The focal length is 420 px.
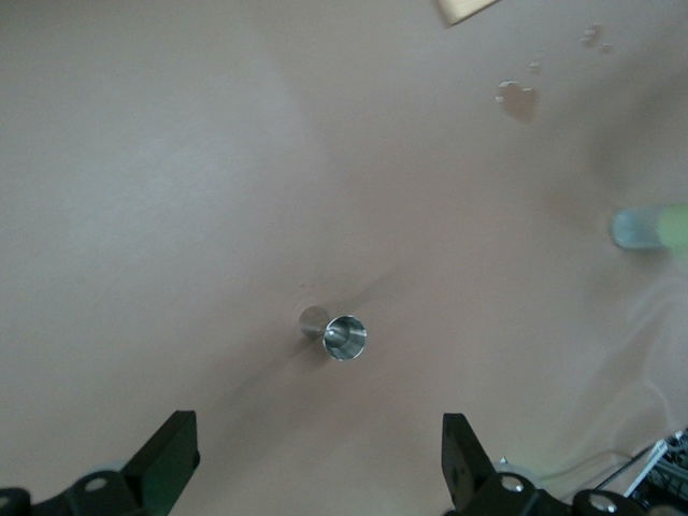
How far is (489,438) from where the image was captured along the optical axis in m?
0.646

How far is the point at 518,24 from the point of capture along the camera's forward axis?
2.121 ft

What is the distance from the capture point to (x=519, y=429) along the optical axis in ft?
2.190

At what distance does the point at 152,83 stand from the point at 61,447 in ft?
1.333

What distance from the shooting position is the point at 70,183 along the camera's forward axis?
1.428 ft

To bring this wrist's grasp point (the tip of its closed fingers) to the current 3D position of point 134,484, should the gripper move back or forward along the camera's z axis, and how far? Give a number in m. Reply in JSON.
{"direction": "back", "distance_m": 0.053}

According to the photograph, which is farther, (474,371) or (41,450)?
(474,371)

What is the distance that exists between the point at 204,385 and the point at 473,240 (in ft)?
1.387

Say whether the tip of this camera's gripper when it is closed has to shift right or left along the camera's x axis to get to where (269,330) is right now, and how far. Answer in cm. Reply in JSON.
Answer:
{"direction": "left", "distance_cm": 8.7}

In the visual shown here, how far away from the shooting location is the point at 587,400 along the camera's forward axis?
72.1 cm

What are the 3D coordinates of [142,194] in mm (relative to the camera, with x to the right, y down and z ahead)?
(-228, -76, 461)

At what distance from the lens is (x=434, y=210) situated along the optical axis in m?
0.600

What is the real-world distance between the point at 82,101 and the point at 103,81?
0.104ft

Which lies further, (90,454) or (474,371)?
(474,371)

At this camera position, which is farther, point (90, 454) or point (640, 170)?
point (640, 170)

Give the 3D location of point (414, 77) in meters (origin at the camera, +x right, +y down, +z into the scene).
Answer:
(0.094, -0.260, 0.583)

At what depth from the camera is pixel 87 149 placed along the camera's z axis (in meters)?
0.440

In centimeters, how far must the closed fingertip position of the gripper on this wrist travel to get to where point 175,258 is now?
36.9

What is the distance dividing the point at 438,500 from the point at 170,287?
1.599 feet

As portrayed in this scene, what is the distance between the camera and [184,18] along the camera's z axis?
1.548ft

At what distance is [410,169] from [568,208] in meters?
0.306

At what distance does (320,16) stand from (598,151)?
1.704 feet

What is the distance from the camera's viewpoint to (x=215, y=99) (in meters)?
0.487

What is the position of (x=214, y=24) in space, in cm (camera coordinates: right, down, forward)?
(-15.6, -28.0, 48.4)

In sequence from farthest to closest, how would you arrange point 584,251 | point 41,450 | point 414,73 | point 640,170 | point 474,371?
point 640,170 > point 584,251 > point 474,371 > point 414,73 > point 41,450

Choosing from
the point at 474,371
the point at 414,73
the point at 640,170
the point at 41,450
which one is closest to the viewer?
the point at 41,450

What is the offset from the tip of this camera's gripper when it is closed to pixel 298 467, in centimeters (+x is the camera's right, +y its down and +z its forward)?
(-5.4, 20.1, 37.0)
